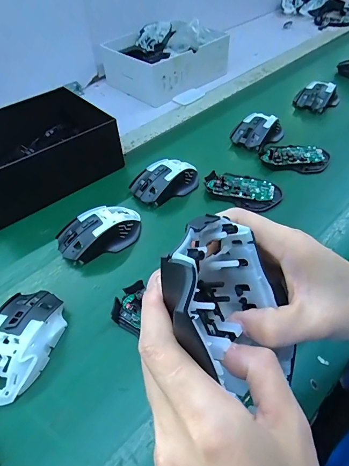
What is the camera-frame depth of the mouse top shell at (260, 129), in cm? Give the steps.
Opposite edges: (231, 133), (283, 133)
Physical size across the view ≈ 9.6 cm
Size in pixels = 283 − 231 = 52 px
Focal length ≈ 320 px
Distance = focal length × physical size / size in pixels = 320 × 9.6 / 52 = 59.1 cm
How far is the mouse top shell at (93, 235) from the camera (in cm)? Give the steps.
Opposite edges: (57, 248), (140, 219)
Physical size across the view ≈ 11.9 cm
Size in pixels = √((140 − 57)² + (248 − 219)²) = 88 px
Distance = focal length × physical size / size in pixels = 320 × 11.9 / 88 = 43.3 cm
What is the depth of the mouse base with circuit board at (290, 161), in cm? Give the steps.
Opposite edges: (259, 157), (329, 159)
Physical size across the view ≈ 11.9 cm
Size in pixels = √((329 − 259)² + (159 − 157)²) = 70 px
Distance = focal length × physical size / size in pixels = 320 × 11.9 / 70 = 54.4 cm
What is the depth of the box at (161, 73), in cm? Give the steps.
Opposite edges: (104, 70), (227, 70)
Physical size across the view ≈ 29.8 cm
Size in pixels = 227 − 104 = 123 px
Distance = focal length × physical size / size in pixels = 320 × 29.8 / 123 = 77.5 cm
